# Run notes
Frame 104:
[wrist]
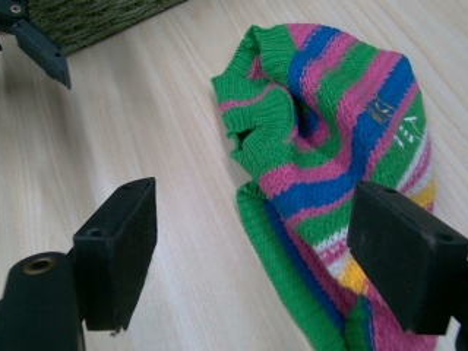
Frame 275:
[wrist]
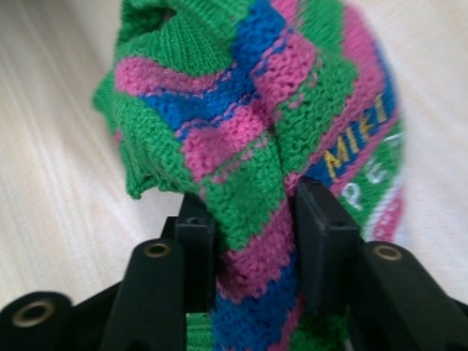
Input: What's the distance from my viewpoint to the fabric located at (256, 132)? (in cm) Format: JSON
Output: {"answer_cm": 8.7}
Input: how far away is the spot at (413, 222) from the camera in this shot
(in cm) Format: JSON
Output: {"answer_cm": 13.4}
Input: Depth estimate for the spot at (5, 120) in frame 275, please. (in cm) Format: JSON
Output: {"answer_cm": 17.5}
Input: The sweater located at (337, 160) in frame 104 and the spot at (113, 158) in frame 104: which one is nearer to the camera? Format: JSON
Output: {"answer": "sweater located at (337, 160) in frame 104"}
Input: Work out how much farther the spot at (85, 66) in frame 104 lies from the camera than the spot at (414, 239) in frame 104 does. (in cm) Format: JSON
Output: {"answer_cm": 21.2}
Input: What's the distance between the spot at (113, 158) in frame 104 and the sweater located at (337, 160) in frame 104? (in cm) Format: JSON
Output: {"answer_cm": 16.4}
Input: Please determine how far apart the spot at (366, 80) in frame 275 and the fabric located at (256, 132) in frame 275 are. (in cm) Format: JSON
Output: {"answer_cm": 4.5}
